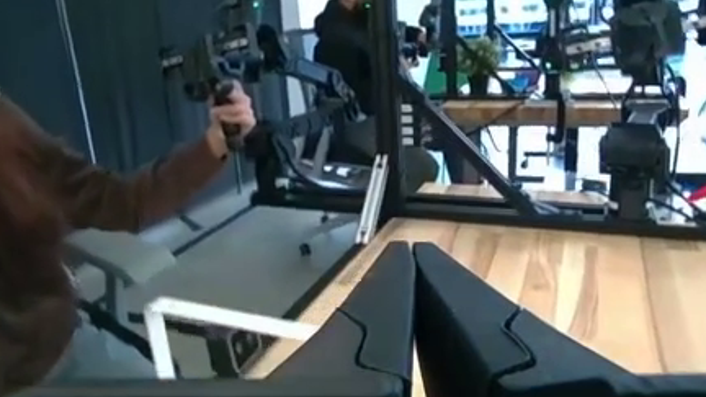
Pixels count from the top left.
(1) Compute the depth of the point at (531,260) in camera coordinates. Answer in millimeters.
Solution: 707 millimeters
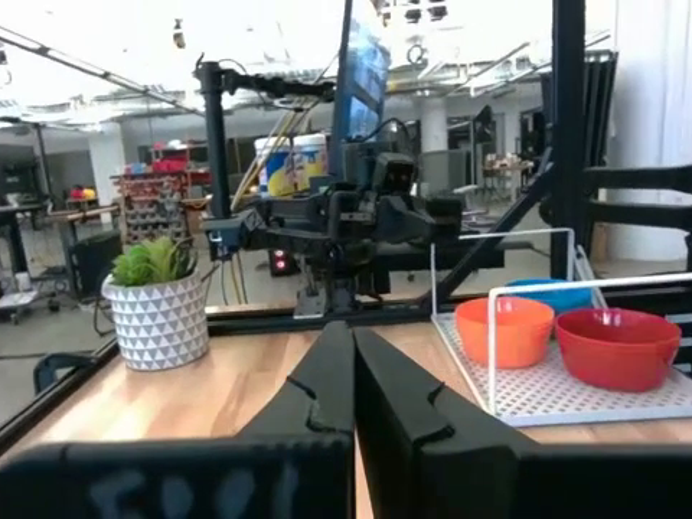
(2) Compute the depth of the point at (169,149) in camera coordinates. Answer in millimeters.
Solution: 4139 millimeters
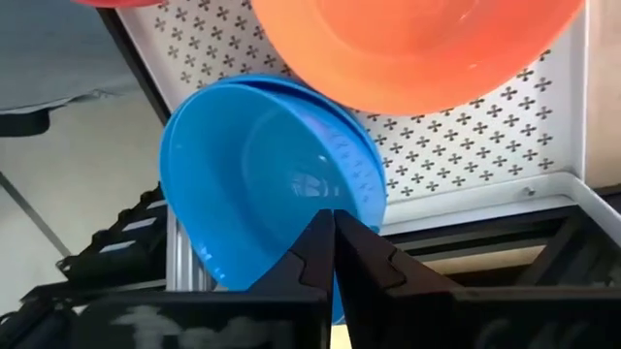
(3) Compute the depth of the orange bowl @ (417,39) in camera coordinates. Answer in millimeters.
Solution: 157 millimeters
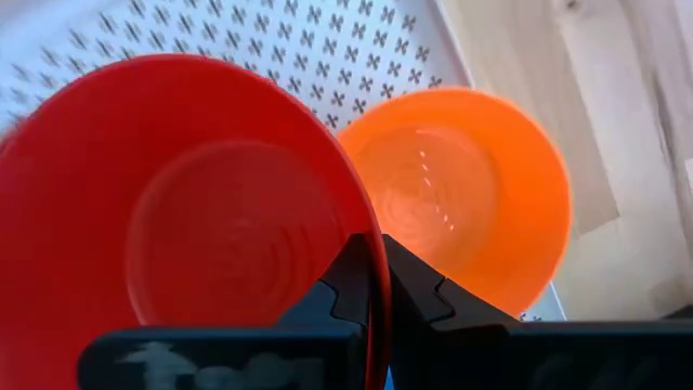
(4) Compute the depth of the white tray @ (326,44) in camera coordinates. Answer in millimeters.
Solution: 172 millimeters
